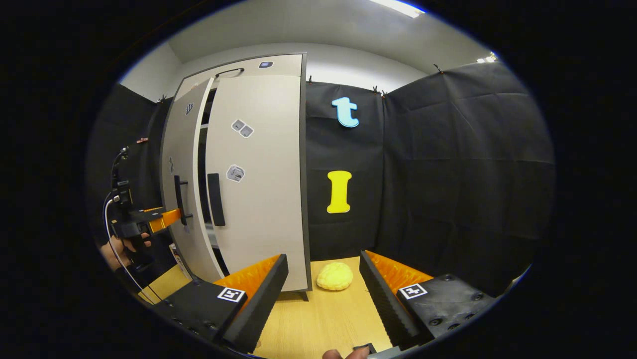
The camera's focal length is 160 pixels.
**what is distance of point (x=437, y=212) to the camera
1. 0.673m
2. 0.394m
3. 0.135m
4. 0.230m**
1.

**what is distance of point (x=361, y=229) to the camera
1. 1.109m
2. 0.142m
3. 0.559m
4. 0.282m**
1.

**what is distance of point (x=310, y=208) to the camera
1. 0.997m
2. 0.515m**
1.

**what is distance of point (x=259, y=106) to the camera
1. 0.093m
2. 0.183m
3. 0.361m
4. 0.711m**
3.

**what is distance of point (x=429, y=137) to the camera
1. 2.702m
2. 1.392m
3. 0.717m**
3.

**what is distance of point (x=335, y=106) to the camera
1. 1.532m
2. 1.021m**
2.

